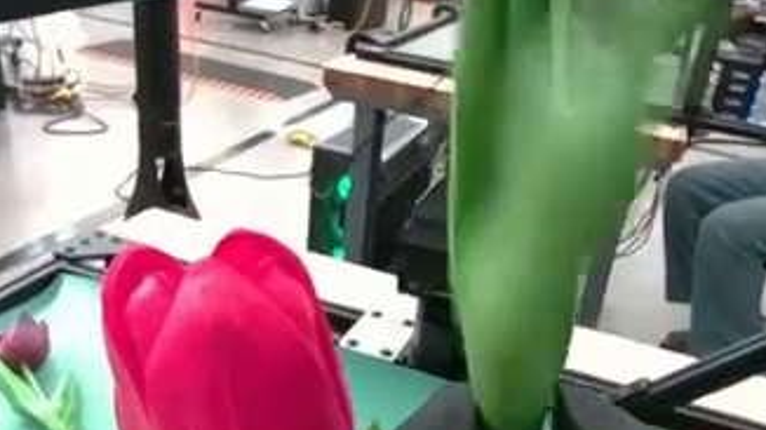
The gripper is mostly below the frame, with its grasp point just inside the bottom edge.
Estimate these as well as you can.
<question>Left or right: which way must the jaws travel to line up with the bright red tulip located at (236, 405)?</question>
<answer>left</answer>
